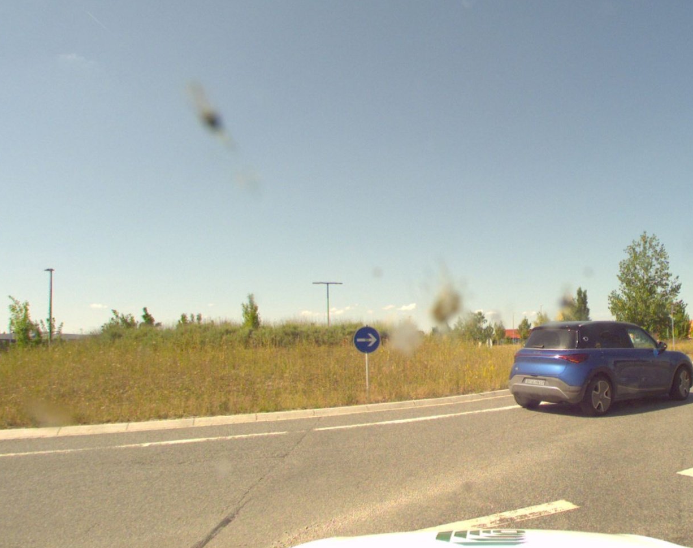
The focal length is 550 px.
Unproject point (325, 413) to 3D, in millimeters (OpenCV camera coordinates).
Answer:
(-319, 2575, 10384)

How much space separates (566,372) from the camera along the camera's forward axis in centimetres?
830

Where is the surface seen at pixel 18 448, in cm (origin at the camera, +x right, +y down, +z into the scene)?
(-453, 252, 895)

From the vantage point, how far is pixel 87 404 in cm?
1128

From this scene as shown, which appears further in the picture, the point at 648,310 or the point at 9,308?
the point at 9,308

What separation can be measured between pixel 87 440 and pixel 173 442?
5.35 feet

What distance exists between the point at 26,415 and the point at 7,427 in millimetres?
413

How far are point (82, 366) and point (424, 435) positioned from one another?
11.2 meters

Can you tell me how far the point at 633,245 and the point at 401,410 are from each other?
4443 cm

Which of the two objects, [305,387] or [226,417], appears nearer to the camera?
[226,417]

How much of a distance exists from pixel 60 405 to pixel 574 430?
353 inches

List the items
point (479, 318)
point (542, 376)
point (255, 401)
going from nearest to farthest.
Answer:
point (542, 376), point (255, 401), point (479, 318)

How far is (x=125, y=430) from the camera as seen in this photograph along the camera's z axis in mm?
9879

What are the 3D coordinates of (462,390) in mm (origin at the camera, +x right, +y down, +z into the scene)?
(2620, 2602, 11963)

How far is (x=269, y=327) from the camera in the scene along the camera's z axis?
72.4 feet

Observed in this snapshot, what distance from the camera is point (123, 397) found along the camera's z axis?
37.9 ft

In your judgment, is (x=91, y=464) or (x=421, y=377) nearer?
(x=91, y=464)

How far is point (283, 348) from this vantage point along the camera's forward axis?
54.6 feet

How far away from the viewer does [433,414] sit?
373 inches

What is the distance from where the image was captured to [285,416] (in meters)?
10.2

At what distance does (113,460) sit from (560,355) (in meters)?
6.43

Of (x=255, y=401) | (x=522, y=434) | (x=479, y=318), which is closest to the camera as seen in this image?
(x=522, y=434)

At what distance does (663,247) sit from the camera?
149ft
